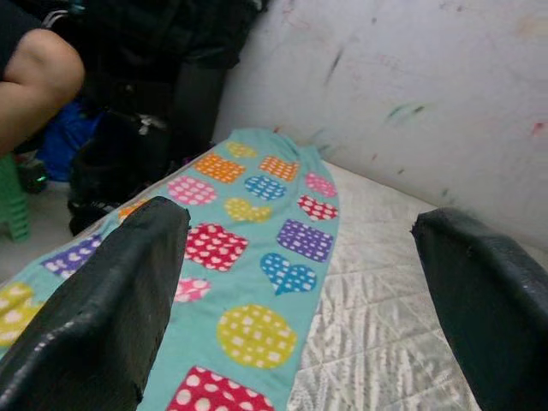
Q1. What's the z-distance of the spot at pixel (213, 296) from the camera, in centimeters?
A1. 60.2cm

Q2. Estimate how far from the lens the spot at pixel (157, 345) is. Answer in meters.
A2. 0.081m

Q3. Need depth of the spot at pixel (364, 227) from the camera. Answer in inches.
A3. 38.3in

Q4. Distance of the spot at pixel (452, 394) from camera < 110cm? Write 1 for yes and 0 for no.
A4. 1

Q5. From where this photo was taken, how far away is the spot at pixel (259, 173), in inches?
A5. 40.9in

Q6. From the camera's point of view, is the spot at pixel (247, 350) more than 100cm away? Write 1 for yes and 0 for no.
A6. 0

